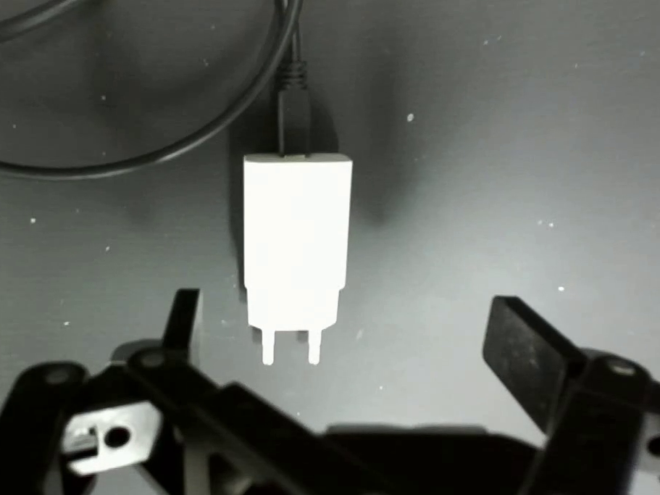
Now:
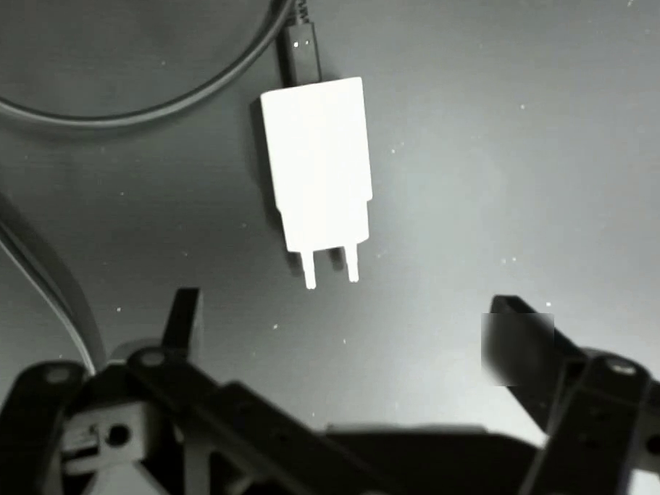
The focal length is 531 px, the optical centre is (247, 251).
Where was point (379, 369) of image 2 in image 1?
[360, 287]
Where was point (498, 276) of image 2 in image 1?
[527, 236]
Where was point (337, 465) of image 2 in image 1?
on the gripper
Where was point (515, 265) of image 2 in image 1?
[549, 232]
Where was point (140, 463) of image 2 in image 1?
on the gripper
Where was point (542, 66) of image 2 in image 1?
out of view
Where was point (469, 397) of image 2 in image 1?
[436, 354]
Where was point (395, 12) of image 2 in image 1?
out of view
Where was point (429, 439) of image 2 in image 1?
on the gripper
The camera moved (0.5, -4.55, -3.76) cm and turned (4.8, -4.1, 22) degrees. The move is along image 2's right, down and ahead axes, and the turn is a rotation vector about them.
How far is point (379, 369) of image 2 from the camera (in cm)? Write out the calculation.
Same point in image 1: (360, 287)
Lens distortion: small
Without the rotation = (360, 287) rotated by (-4.8, 4.1, -22) degrees = (414, 278)
Shift in y = 278 - 369 = -91 px
Pixels from centre = 278 - 251 = 27 px
Depth = (focal length × move down - pixels from centre × move ahead) / shift = (531 × (-4.55) - 27 × (-3.76)) / (-91) = (-2416.05 - (-101.52)) / (-91) = -2314.53 / (-91) = 25.4 cm
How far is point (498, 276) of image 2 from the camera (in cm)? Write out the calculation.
Same point in image 1: (527, 236)
Lens distortion: small
Without the rotation = (527, 236) rotated by (-4.8, 4.1, -22) degrees = (556, 165)
Shift in y = 165 - 276 = -111 px
Pixels from centre = 165 - 251 = -86 px
Depth = (focal length × move down - pixels from centre × move ahead) / shift = (531 × (-4.55) - (-86) × (-3.76)) / (-111) = (-2416.05 - 323.36) / (-111) = -2739.41 / (-111) = 24.7 cm
